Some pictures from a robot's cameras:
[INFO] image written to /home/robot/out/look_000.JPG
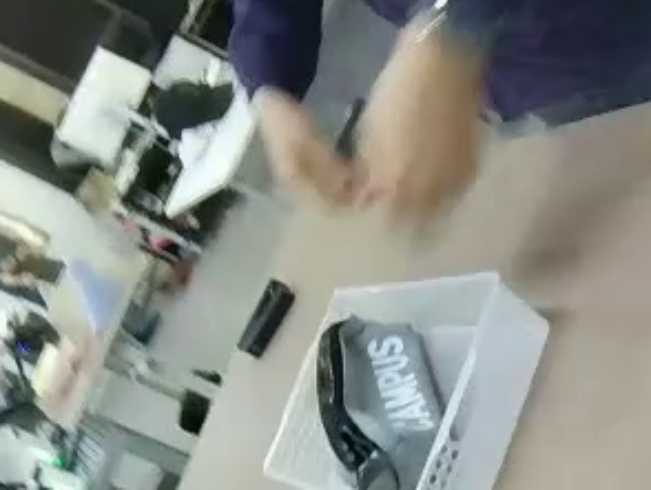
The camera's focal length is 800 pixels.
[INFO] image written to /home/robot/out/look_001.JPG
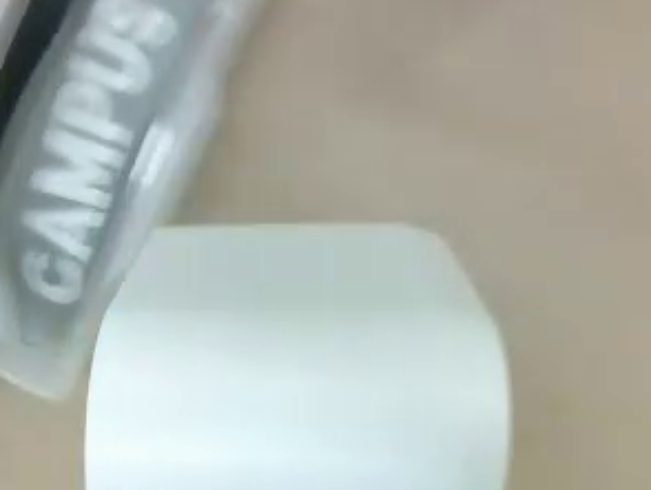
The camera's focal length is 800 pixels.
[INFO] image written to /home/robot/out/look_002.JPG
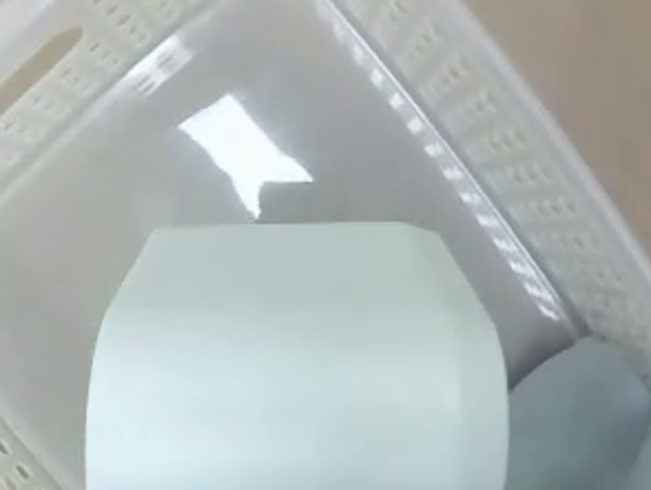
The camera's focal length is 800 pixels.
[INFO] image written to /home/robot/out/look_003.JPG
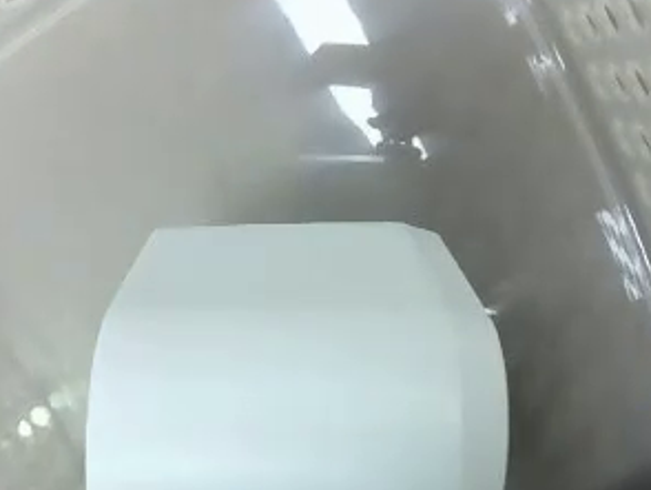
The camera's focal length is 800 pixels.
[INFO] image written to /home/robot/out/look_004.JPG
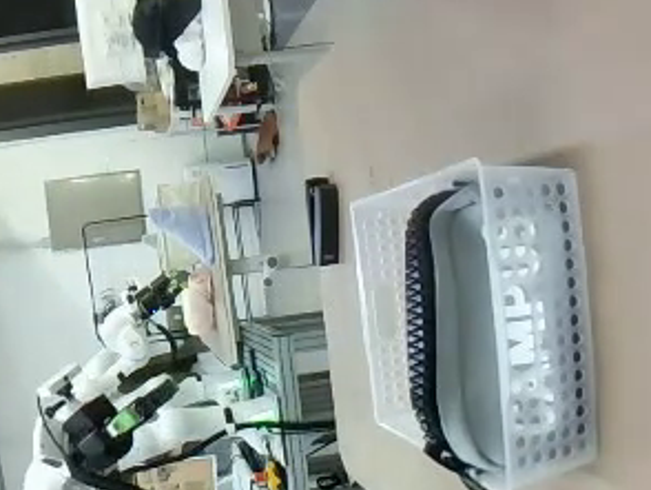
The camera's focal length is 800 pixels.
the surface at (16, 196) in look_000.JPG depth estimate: 5.7 m
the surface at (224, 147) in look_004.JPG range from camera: 5.9 m
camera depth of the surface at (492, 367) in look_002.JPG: 0.1 m
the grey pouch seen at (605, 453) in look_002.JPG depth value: 0.2 m
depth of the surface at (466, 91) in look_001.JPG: 0.4 m
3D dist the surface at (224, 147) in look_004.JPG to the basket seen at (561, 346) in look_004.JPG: 5.5 m
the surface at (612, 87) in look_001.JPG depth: 0.4 m
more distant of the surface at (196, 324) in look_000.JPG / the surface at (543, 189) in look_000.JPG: The surface at (196, 324) in look_000.JPG
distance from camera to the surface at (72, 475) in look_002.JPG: 0.3 m
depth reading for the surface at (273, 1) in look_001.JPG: 0.4 m
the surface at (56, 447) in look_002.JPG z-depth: 0.3 m
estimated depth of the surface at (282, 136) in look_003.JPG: 0.2 m
